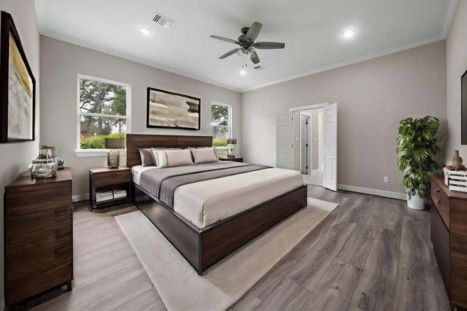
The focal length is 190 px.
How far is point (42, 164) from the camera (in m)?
1.591
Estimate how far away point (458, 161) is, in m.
1.783
